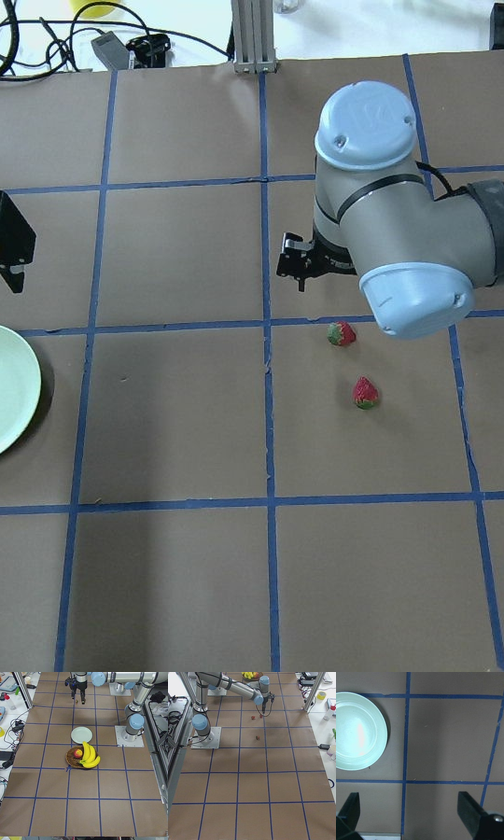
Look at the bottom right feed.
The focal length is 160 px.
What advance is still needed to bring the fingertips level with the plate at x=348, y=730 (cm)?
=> 27.9 cm.
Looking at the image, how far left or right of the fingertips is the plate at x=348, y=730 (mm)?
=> 142 mm left.
